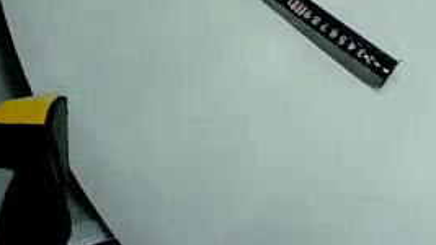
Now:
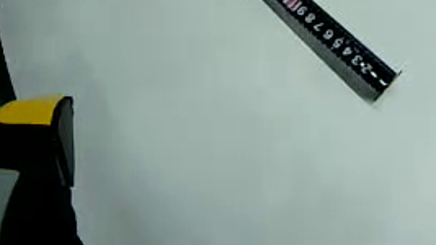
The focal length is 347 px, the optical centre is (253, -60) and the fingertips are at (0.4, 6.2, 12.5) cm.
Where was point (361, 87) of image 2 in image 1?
[367, 76]
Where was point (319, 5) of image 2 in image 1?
[322, 8]
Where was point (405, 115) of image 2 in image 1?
[407, 97]
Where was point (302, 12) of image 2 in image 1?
[309, 15]
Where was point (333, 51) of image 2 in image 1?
[340, 47]
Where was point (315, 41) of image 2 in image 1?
[323, 40]
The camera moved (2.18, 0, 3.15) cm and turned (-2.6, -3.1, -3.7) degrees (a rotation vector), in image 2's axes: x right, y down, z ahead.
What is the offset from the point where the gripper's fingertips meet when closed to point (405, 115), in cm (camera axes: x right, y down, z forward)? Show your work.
In image 1: (407, 97)
Lens distortion: noticeable, but triangulation still works here
Without the rotation = (407, 97) rotated by (2.6, 3.1, 3.7) degrees = (417, 92)
Shift in y = 92 - 115 = -23 px
Pixels from centre = 92 - (-60) = 152 px
Depth = (focal length * move down - pixels from centre * move ahead) / shift = (347 * 0 - 152 * 3.15) / (-23) = (0 - 478.8) / (-23) = -478.8 / (-23) = 20.8 cm
Right of the camera ~ 10.9 cm
Down from the camera ~ 12.5 cm
Offset = (right, down, depth) - fingertips = (10.9, 12.5, 20.8) - (0.4, 6.2, 12.5) = (10.5, 6.3, 8.3) cm
Between the fingers? no
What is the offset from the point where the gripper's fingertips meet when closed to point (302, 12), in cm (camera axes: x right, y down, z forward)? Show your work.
In image 1: (309, 15)
Lens distortion: small
Without the rotation = (309, 15) rotated by (2.6, 3.1, 3.7) degrees = (323, 3)
Shift in x = 323 - 302 = 21 px
Pixels from centre = 323 - 253 = 70 px
Depth = (focal length * move right - pixels from centre * move ahead) / shift = (347 * 2.18 - 70 * 3.15) / 21 = (756.46 - 220.5) / 21 = 535.96 / 21 = 25.5 cm
Right of the camera = (x - centre x) * depth / focal length = (302 - 253) * 25.5 / 347 = 3.6 cm
Down from the camera = (y - centre y) * depth / focal length = (12 - (-60)) * 25.5 / 347 = 5.3 cm
Offset = (right, down, depth) - fingertips = (3.6, 5.3, 25.5) - (0.4, 6.2, 12.5) = (3.2, -0.9, 13.0) cm
Between the fingers? no
